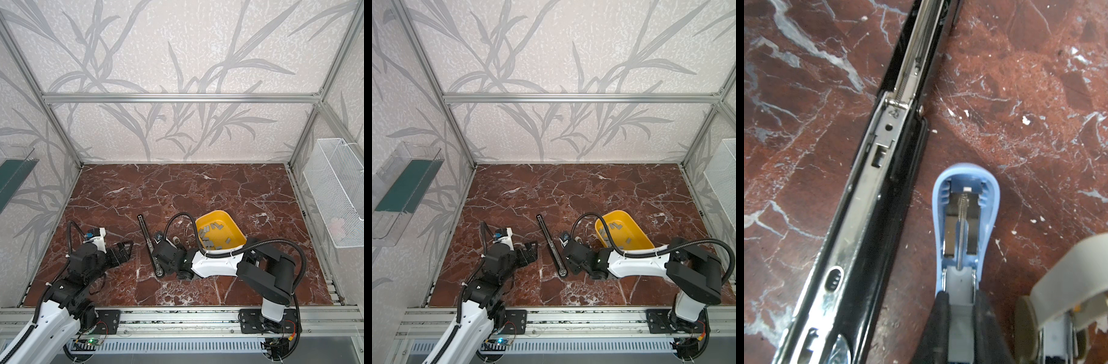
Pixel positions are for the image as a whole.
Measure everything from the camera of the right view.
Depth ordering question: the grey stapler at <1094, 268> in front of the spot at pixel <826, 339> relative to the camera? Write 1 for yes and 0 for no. 1
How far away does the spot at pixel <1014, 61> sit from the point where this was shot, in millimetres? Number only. 147
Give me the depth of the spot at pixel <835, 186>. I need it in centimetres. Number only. 13.6
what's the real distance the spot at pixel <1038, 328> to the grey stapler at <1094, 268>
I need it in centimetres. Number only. 4.9
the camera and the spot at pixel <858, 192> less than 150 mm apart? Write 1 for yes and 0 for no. 1
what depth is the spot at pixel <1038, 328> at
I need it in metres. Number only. 0.088
